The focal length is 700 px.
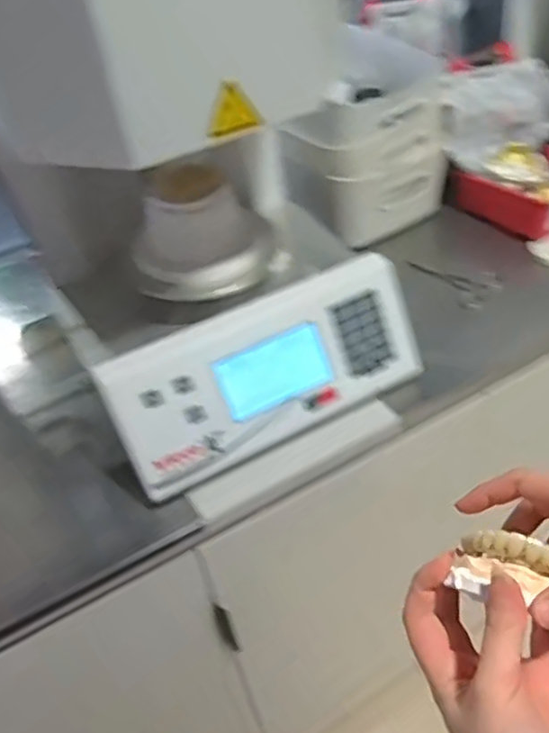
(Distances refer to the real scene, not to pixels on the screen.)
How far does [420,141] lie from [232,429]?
501 millimetres

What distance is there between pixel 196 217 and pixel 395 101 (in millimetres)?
382

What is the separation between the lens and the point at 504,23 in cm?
107.1

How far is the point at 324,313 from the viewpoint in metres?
0.727

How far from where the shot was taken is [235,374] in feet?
2.278

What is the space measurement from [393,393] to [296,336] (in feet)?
0.504

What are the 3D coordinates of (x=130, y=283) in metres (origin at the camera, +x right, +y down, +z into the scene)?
(-0.155, -0.090, 0.787)

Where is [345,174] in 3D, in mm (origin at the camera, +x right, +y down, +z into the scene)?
(94, -246, 910)

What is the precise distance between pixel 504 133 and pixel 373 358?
47.2 centimetres

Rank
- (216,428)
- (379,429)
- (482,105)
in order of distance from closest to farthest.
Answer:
(216,428), (379,429), (482,105)

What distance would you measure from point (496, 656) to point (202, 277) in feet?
1.671

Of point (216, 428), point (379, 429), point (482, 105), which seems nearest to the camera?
point (216, 428)

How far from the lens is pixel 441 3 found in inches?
43.85

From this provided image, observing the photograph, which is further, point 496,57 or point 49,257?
point 496,57

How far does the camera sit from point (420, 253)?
0.993 metres

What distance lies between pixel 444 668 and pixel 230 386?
41.0 cm

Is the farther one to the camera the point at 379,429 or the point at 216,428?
the point at 379,429

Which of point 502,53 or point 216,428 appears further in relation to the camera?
point 502,53

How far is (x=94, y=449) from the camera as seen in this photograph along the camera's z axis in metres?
0.785

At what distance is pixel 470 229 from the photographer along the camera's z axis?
0.987 metres

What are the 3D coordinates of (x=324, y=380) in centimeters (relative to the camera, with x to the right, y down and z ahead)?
(5.5, 1.6, 73.9)

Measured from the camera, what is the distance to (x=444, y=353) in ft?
3.022

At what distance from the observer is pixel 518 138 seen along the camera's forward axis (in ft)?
3.320
